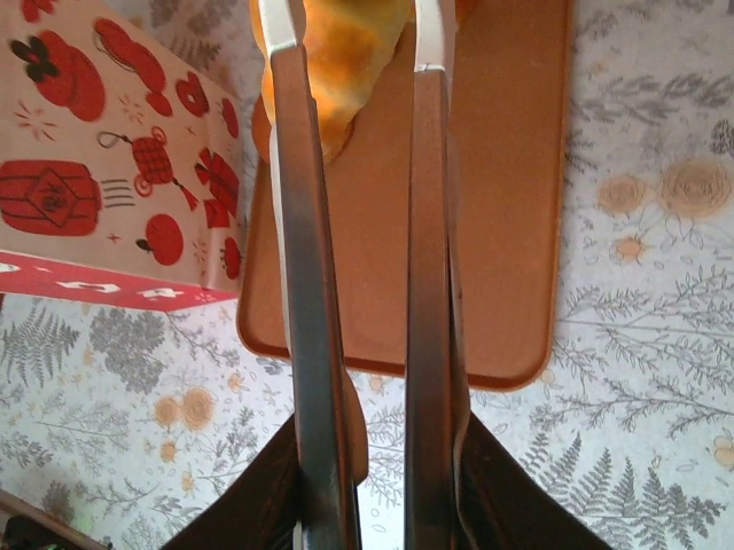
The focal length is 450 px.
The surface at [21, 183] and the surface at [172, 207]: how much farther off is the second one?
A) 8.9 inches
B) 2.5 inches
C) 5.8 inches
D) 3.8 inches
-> D
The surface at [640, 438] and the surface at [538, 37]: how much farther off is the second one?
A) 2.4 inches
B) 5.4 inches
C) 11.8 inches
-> A
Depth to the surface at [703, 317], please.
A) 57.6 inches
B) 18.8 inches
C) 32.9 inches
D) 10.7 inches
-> D
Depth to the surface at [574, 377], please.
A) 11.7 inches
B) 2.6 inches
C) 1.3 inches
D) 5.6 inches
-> A
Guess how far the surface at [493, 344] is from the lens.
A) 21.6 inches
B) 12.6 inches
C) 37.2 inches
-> B
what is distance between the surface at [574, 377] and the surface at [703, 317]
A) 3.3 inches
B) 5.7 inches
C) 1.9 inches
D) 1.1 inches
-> A
